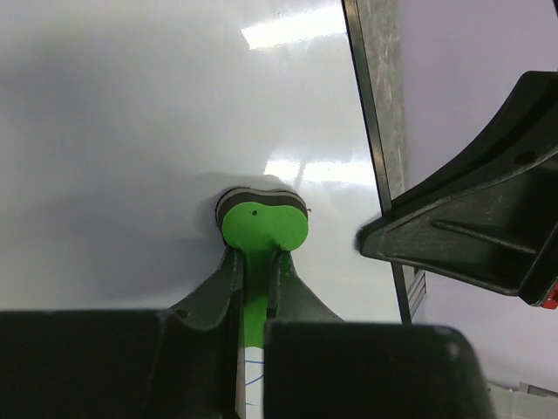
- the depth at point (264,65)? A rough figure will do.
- 123 mm.
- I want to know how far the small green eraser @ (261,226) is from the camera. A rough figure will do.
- 127 mm.
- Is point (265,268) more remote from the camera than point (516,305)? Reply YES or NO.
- NO.
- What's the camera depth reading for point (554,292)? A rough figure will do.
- 150 mm.
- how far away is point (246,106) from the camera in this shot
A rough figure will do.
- 129 mm.
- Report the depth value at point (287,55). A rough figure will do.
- 123 mm.
